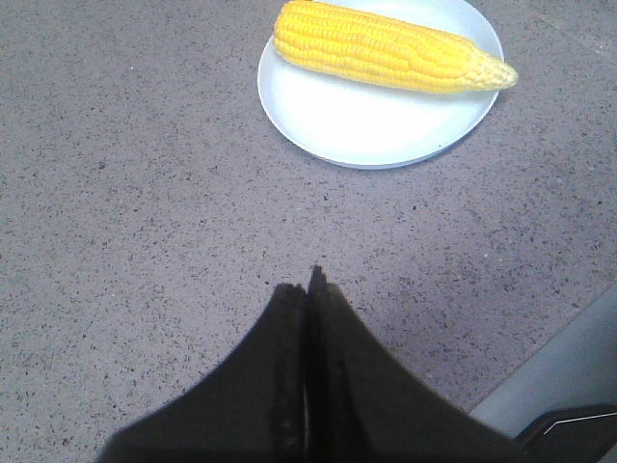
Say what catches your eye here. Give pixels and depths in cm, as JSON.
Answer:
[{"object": "plate", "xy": [365, 129], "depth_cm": 35.3}]

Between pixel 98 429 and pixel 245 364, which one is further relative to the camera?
pixel 98 429

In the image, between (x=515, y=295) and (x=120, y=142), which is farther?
(x=120, y=142)

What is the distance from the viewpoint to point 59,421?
0.942ft

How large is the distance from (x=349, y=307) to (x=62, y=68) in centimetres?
43.6

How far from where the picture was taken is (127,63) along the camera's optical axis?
431mm

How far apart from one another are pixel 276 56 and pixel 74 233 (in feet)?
0.682

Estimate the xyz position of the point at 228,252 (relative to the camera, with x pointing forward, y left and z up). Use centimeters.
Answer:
(32.5, 5.5, -2.9)

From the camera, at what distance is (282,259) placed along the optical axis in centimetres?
31.6

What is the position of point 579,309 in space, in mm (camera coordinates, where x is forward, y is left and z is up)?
(276, -156, -57)

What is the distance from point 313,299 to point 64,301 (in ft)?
0.890

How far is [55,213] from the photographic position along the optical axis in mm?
361

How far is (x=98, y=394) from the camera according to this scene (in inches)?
11.49

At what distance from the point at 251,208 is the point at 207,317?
0.081 m

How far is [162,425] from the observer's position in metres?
0.060

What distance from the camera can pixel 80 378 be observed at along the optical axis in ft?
0.978

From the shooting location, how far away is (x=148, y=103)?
40.2 centimetres
